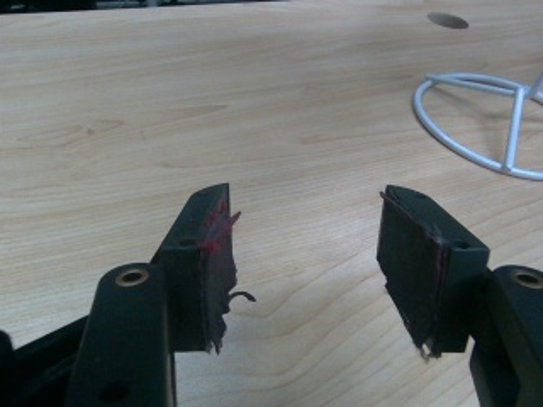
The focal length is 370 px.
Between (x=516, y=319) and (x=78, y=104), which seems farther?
(x=78, y=104)

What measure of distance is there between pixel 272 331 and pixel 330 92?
0.675 feet

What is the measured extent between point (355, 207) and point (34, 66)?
26.2cm

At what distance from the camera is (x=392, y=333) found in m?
0.16

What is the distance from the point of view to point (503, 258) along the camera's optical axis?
0.20m

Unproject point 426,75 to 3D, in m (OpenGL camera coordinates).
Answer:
(0.135, 0.111, -0.317)

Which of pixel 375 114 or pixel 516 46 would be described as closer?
pixel 375 114

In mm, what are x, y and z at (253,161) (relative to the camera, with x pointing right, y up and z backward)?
(-11, 26, -230)

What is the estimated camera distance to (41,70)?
0.28 meters

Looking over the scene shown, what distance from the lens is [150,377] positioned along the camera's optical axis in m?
0.05

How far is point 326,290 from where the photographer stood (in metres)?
0.17

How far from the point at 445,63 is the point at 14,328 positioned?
0.39 meters

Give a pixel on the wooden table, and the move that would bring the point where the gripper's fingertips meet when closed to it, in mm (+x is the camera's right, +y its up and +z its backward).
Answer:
(83, 128), offset (-131, 51, -125)

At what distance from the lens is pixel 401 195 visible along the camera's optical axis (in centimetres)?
9.9

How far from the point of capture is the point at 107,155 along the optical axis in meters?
0.22

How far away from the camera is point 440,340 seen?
7.9cm

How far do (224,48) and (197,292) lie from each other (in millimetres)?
303

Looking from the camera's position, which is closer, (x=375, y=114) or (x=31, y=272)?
(x=31, y=272)
